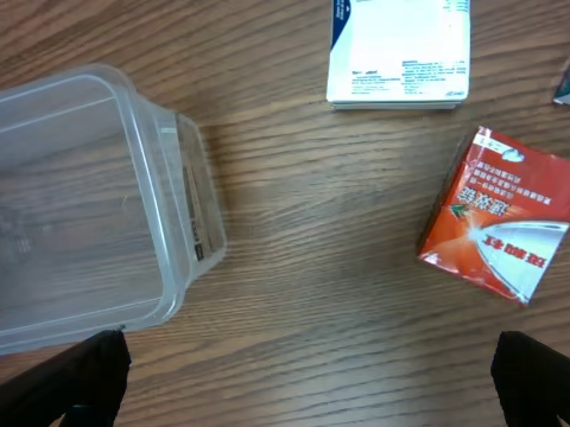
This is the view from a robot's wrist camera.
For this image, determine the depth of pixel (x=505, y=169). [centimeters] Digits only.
21.3
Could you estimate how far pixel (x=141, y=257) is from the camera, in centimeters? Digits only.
30.9
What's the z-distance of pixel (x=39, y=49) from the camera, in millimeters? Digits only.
310
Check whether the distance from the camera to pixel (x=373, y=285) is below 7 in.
no
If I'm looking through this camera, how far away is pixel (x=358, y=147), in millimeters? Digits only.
262
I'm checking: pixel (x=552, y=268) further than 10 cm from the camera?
yes
